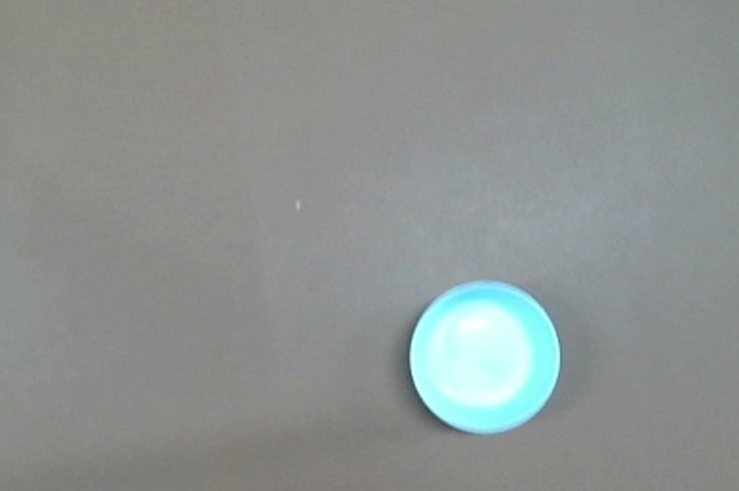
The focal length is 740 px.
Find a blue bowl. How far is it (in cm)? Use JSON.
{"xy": [484, 341], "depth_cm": 63.4}
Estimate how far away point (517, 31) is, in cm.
62.2
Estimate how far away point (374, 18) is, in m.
0.629
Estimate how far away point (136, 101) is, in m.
0.647
